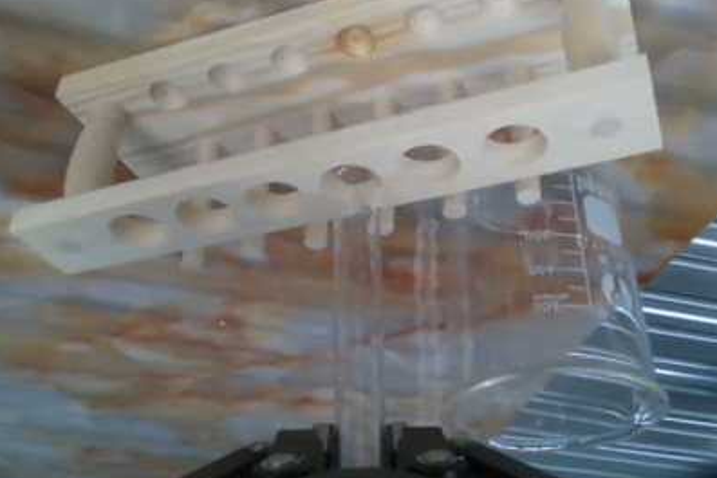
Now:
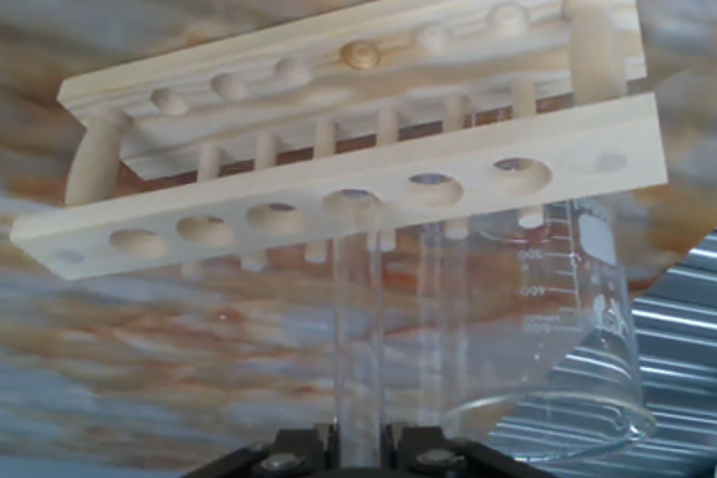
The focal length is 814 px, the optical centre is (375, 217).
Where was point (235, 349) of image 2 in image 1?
[235, 357]
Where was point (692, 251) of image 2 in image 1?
[695, 241]
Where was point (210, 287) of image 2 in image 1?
[210, 291]
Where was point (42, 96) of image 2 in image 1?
[43, 87]
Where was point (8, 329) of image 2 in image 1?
[3, 341]
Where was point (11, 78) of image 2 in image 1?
[12, 68]
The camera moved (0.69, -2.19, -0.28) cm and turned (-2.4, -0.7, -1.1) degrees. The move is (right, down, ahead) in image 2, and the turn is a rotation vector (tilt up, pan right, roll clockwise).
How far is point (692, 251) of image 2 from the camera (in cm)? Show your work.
Same point in image 1: (695, 241)
Lens distortion: small
With the camera's turn undone = (695, 241) rotated by (2.4, 0.7, 1.1) degrees = (706, 213)
Disparity in y = 213 − 251 = -38 px
Pixels from centre = 213 − 217 = -4 px
Depth = (focal length × move down − pixels from centre × move ahead) ÷ disparity = (814 × (-2.19) − (-4) × (-0.28)) ÷ (-38) = (-1782.66 − 1.12) ÷ (-38) = -1783.78 ÷ (-38) = 46.9 cm
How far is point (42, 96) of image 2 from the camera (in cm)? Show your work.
Same point in image 1: (43, 87)
Lens distortion: small
With the camera's turn undone = (43, 87) rotated by (2.4, 0.7, 1.1) degrees = (55, 46)
Disparity in y = 46 − 96 = -50 px
Pixels from centre = 46 − 217 = -171 px
Depth = (focal length × move down − pixels from centre × move ahead) ÷ disparity = (814 × (-2.19) − (-171) × (-0.28)) ÷ (-50) = (-1782.66 − 47.88) ÷ (-50) = -1830.54 ÷ (-50) = 36.6 cm
